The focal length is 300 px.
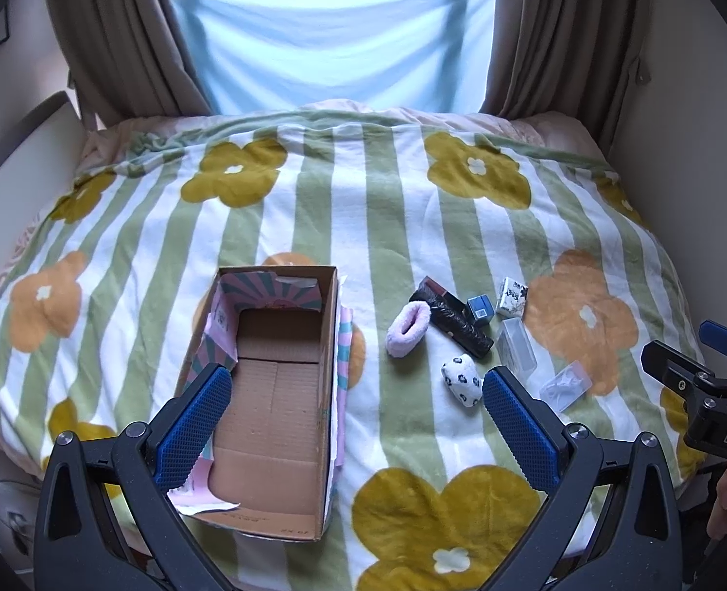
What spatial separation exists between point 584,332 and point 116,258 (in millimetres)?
919

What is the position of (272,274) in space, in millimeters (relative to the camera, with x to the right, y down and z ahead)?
(-120, -27, 384)

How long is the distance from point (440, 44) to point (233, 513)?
1101 mm

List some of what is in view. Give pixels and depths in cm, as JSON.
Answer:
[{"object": "cardboard box", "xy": [281, 527], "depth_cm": 23.3}]

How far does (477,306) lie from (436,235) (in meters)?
0.155

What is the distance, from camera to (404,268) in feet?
1.649

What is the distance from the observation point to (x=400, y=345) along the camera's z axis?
0.399 meters

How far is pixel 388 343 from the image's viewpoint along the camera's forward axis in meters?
0.410

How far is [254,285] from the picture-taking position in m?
0.396

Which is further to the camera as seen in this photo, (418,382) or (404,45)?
(404,45)

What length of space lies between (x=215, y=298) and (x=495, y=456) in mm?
436

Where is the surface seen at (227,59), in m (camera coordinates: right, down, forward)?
(-0.427, -0.737, 0.649)

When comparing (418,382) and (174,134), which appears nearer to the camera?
(418,382)

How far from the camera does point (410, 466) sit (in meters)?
0.337

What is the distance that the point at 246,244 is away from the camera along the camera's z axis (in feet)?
1.646

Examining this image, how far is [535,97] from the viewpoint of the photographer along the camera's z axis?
0.705 m

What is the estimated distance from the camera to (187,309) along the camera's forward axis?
0.432m

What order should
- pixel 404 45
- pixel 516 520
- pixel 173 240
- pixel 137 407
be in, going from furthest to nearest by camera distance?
pixel 404 45, pixel 173 240, pixel 137 407, pixel 516 520
